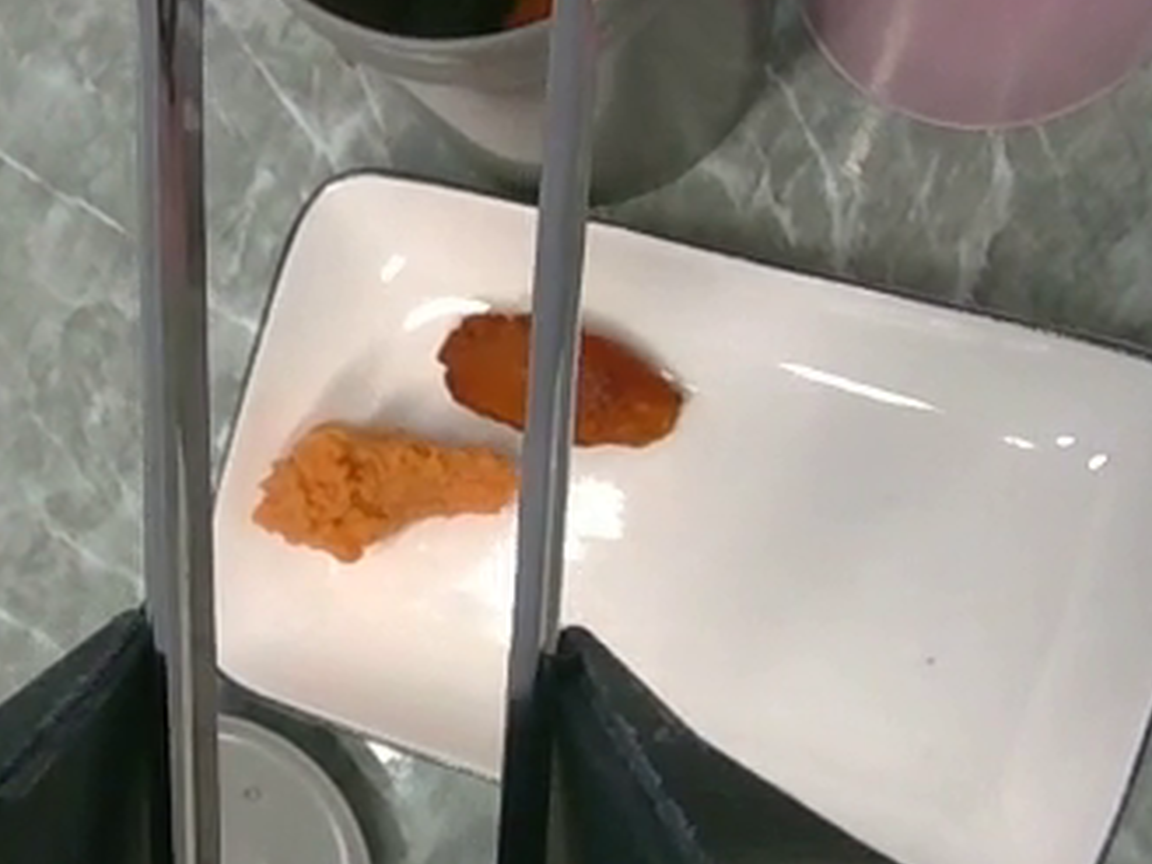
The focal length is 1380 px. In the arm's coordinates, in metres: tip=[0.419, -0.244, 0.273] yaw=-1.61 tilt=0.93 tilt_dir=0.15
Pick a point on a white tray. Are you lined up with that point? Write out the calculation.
White tray: pixel (901, 561)
Where the gripper would land, going straight down: (616, 569)
Offset right in the picture ≈ 0.077 m
Offset up in the picture ≈ 0.003 m
Picture right, in the arm's axes = (cos(yaw), sin(yaw)) = (cos(-1.61), sin(-1.61)) = (-0.039, -0.999)
Picture up, in the arm's axes = (-sin(yaw), cos(yaw)) = (0.999, -0.039)
Move = offset right * picture right + offset up * picture up = 0.077 * (-0.039, -0.999) + 0.003 * (0.999, -0.039) = (0.000, -0.077) m
New position = tip + move = (0.419, -0.244) + (0.000, -0.077) = (0.419, -0.321) m
Distance to move = sqrt(0.000^2 + (-0.077)^2) = 0.077 m
Lined up (within 0.02 m)? 0.077 >= 0.02, so no
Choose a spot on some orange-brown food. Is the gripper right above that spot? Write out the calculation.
Orange-brown food: pixel (351, 484)
Where the gripper would land, going straight down: (616, 569)
Offset right in the picture ≈ -0.067 m
Offset up in the picture ≈ 0.023 m
Picture right, in the arm's axes = (cos(yaw), sin(yaw)) = (cos(-1.61), sin(-1.61)) = (-0.039, -0.999)
Picture up, in the arm's axes = (-sin(yaw), cos(yaw)) = (0.999, -0.039)
Move = offset right * picture right + offset up * picture up = -0.067 * (-0.039, -0.999) + 0.023 * (0.999, -0.039) = (0.026, 0.066) m
New position = tip + move = (0.419, -0.244) + (0.026, 0.066) = (0.445, -0.178) m
Distance to move = sqrt(0.026^2 + 0.066^2) = 0.071 m
Lined up (within 0.02 m)? 0.071 >= 0.02, so no
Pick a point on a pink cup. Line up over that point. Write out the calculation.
Pink cup: pixel (982, 1)
Where the gripper would land, going straight down: (616, 569)
Offset right in the picture ≈ 0.084 m
Offset up in the picture ≈ 0.118 m
Picture right, in the arm's axes = (cos(yaw), sin(yaw)) = (cos(-1.61), sin(-1.61)) = (-0.039, -0.999)
Picture up, in the arm's axes = (-sin(yaw), cos(yaw)) = (0.999, -0.039)
Move = offset right * picture right + offset up * picture up = 0.084 * (-0.039, -0.999) + 0.118 * (0.999, -0.039) = (0.115, -0.089) m
New position = tip + move = (0.419, -0.244) + (0.115, -0.089) = (0.534, -0.333) m
Distance to move = sqrt(0.115^2 + (-0.089)^2) = 0.145 m
Lined up before moving (within 0.02 m)? 0.145 >= 0.02, so no
